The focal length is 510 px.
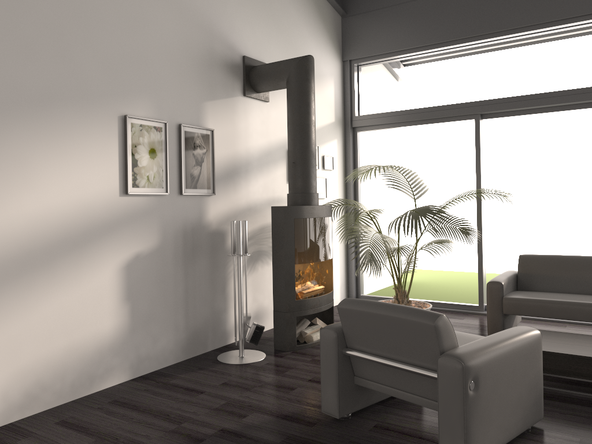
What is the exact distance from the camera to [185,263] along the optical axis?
4.21m

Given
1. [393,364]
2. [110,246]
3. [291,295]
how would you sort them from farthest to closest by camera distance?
1. [291,295]
2. [110,246]
3. [393,364]

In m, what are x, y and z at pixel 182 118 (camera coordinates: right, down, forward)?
(-0.93, -0.69, 4.21)

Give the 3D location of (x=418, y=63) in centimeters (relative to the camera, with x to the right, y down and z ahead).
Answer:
(191, -216, 801)

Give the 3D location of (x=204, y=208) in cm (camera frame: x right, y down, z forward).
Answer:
(-79, 5, 440)

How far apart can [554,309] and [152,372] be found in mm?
3253

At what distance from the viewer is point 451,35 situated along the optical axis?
19.0 feet

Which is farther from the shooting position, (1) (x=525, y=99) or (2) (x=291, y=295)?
(1) (x=525, y=99)

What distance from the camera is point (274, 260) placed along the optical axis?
442 cm

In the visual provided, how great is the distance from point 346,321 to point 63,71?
7.85 ft

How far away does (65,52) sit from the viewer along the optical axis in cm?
335

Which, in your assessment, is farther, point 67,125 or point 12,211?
point 67,125

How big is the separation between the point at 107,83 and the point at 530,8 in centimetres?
430

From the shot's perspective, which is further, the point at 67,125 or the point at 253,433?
the point at 67,125

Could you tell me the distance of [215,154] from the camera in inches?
178

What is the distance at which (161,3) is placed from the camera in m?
4.04

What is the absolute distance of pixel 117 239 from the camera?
3.65 metres

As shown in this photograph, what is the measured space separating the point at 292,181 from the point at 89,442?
2639mm

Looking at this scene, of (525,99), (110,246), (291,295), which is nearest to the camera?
(110,246)

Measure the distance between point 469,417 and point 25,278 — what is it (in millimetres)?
2598

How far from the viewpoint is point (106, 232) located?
358 cm

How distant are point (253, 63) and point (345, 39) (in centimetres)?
200

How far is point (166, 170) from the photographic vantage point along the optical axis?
159 inches
